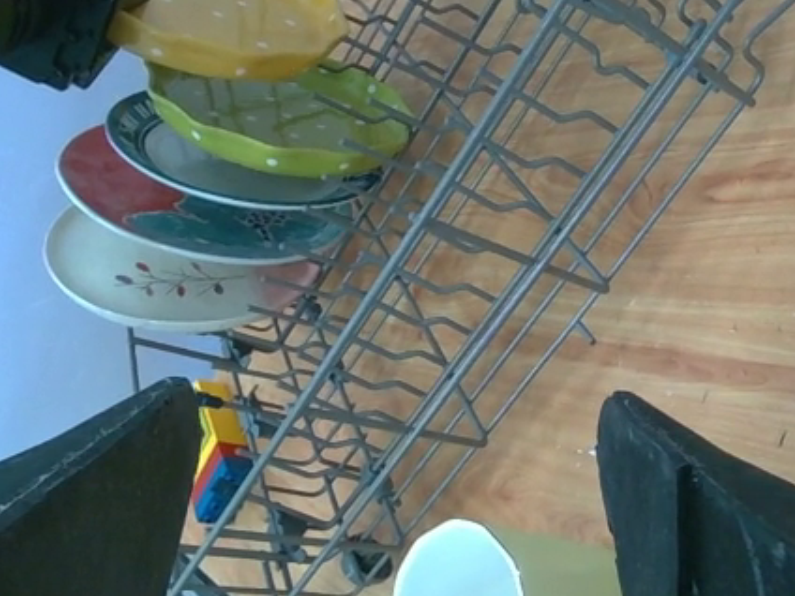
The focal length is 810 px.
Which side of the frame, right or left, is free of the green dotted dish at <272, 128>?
right
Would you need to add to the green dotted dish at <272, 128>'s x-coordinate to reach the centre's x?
yes
